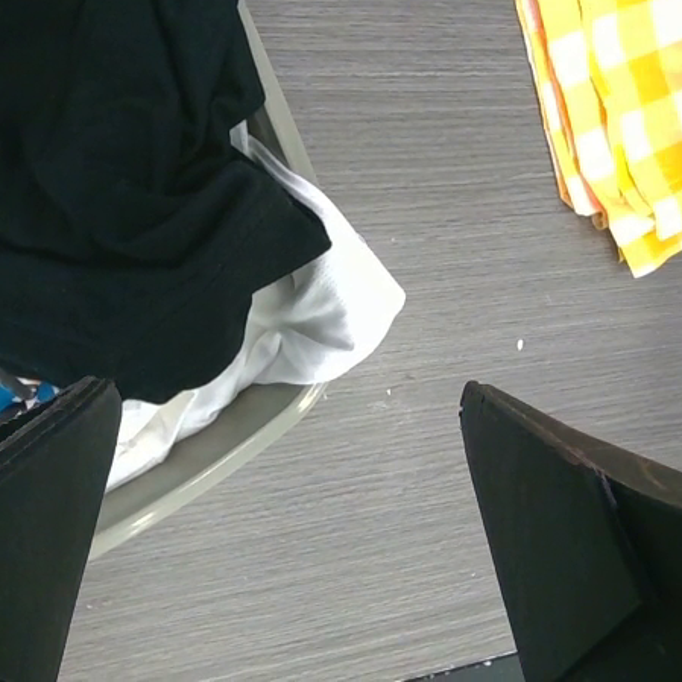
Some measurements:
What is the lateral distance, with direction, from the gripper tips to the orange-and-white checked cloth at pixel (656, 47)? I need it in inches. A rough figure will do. Right by 8 in.
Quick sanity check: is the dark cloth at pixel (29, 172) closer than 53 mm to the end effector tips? No.
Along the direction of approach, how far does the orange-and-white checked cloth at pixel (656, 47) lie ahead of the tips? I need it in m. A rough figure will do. 0.23 m.
